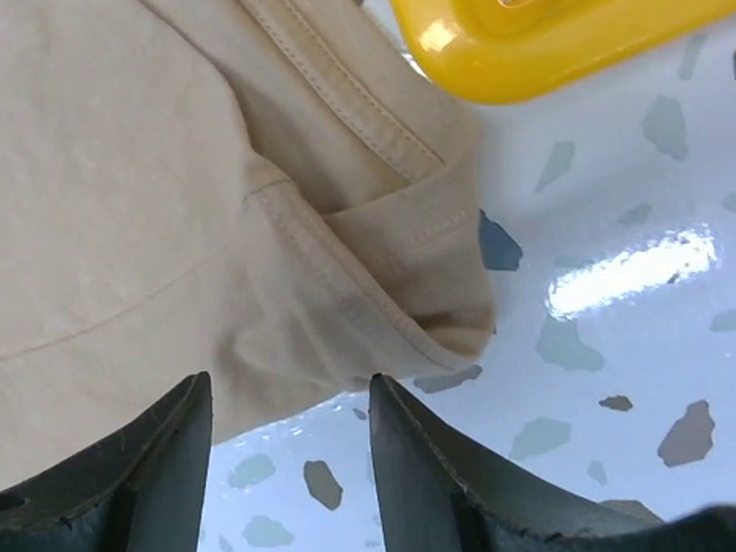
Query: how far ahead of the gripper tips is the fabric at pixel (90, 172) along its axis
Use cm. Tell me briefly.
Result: 8.7 cm.
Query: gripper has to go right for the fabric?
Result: No.
